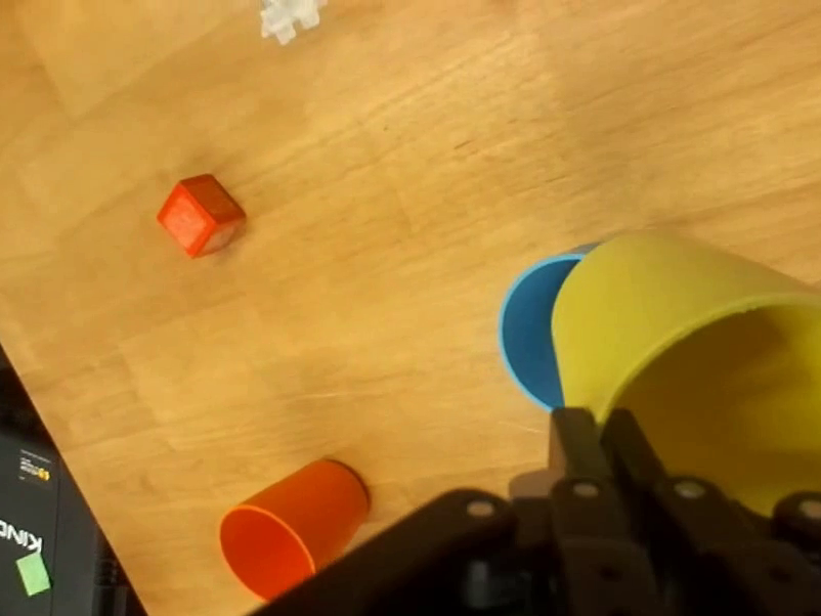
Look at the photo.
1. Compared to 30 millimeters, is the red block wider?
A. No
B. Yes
B. Yes
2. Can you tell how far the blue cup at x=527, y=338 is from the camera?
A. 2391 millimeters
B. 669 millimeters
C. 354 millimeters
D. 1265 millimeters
C. 354 millimeters
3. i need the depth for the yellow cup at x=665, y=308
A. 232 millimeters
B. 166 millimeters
B. 166 millimeters
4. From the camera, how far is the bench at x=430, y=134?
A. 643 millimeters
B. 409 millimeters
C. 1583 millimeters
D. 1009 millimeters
B. 409 millimeters
